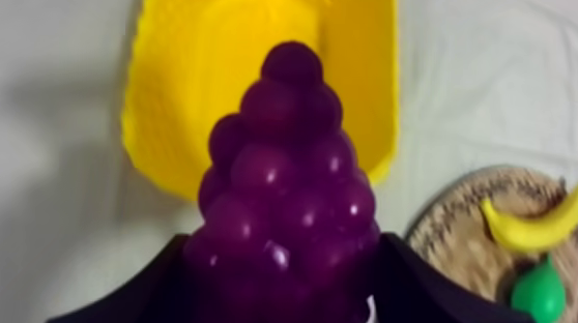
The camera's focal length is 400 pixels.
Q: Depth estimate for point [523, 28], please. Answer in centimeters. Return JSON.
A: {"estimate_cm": 44.3}
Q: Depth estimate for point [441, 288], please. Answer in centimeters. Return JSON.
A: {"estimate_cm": 9.1}
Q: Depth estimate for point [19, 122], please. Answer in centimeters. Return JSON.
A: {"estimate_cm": 34.6}
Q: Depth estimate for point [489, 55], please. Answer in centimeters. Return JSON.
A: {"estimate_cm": 42.8}
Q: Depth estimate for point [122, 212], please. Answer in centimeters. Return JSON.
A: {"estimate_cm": 35.3}
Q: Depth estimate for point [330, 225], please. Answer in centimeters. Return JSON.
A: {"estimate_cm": 11.2}
